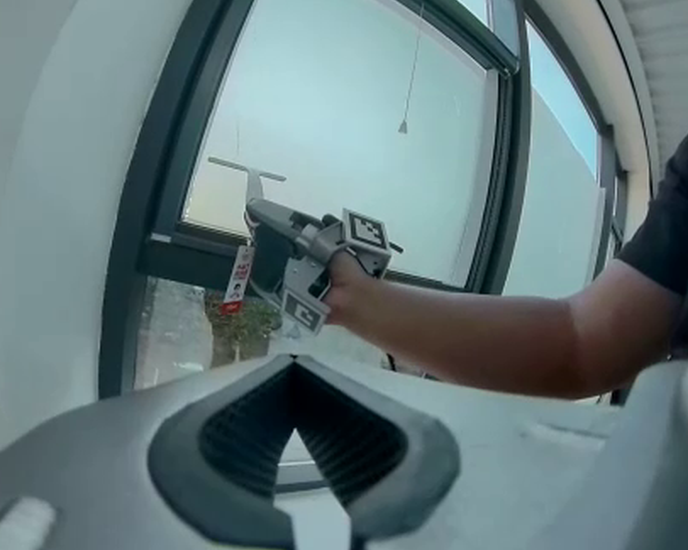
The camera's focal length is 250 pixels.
[INFO] the point at (x=165, y=12) z distance from camera (cm): 15.8
[INFO] the point at (x=212, y=315) compared to the point at (x=151, y=53), nearer: point at (x=151, y=53)
[INFO] camera depth of the point at (x=248, y=319) (cm): 54.5
[INFO] the point at (x=166, y=63) distance to camera (cm): 22.8
[INFO] nearer the camera, the point at (x=221, y=109) or the point at (x=72, y=307): point at (x=72, y=307)
[INFO] distance from the point at (x=166, y=63) to the point at (x=221, y=109) (cm): 14.6
[INFO] true distance the point at (x=248, y=319) to the point at (x=212, y=315) (cm): 7.9
[INFO] range the point at (x=151, y=53) to the point at (x=165, y=12) (cm): 5.6
